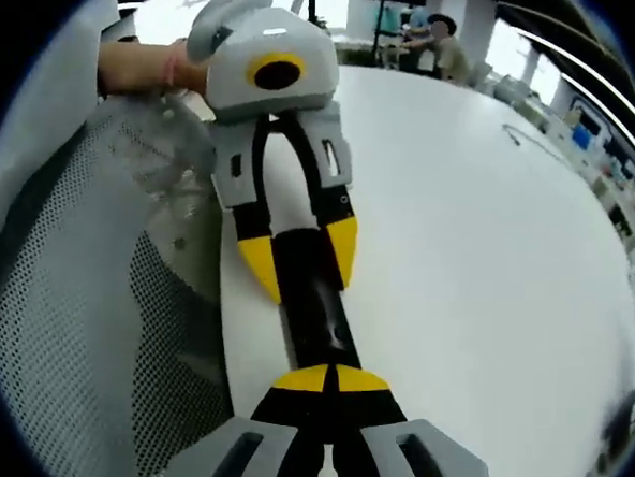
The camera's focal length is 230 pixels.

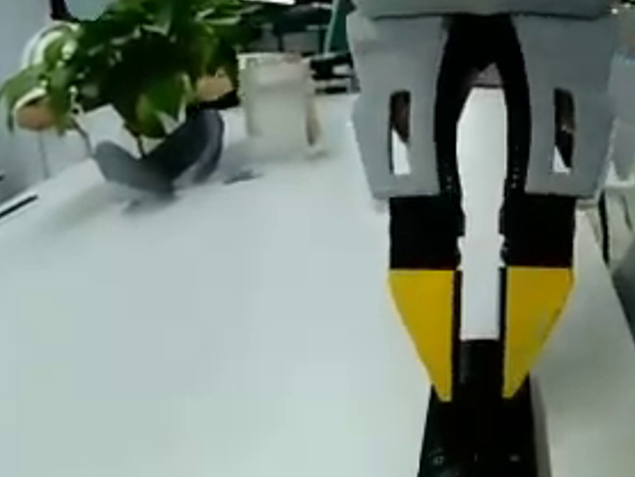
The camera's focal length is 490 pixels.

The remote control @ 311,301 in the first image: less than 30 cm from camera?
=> Yes.
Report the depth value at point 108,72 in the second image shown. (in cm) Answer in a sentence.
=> Point 108,72 in the second image shown appears at a camera distance of 56.1 cm.
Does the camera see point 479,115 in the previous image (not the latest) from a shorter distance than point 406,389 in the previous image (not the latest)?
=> No.
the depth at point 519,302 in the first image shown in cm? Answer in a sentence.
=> Point 519,302 in the first image shown lies at roughly 14.9 cm from the camera.
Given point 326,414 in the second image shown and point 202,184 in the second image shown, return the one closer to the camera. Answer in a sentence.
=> In the comparison between point 326,414 in the second image shown and point 202,184 in the second image shown, the closer to the camera is point 326,414 in the second image shown.
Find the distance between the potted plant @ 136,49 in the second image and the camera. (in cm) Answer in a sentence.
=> The potted plant @ 136,49 in the second image has a depth from the camera of 55.3 cm.
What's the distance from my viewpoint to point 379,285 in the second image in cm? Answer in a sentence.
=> Point 379,285 in the second image sits 27.9 cm from the camera.
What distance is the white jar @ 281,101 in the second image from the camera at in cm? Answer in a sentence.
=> The estimated depth of the white jar @ 281,101 in the second image from the camera is 59.7 cm.
